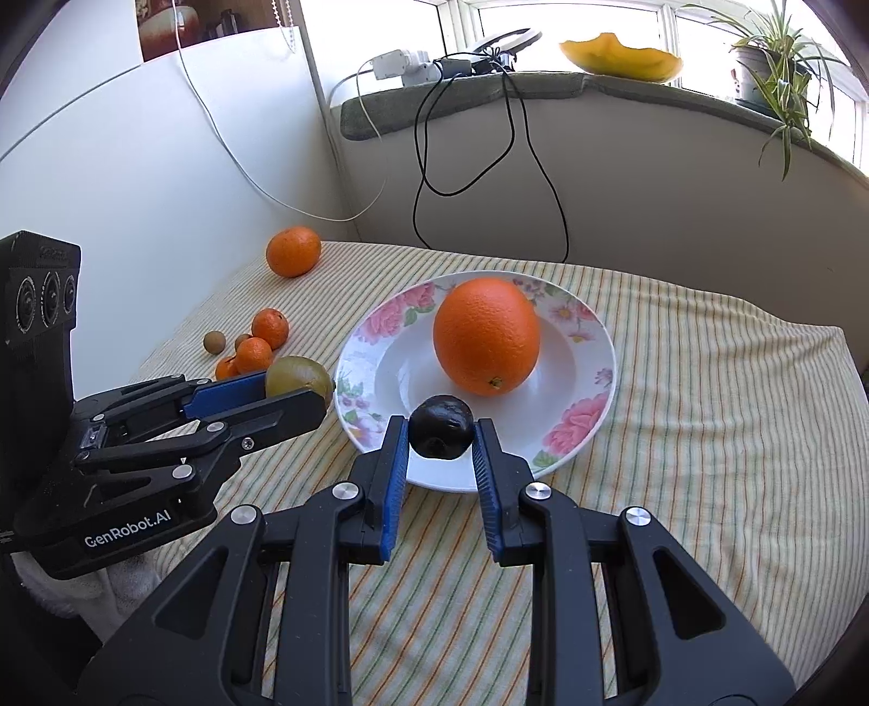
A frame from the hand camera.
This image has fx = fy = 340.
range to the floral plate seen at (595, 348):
18.9 cm
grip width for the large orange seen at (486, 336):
6.2 cm
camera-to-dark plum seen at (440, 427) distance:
10.8 cm
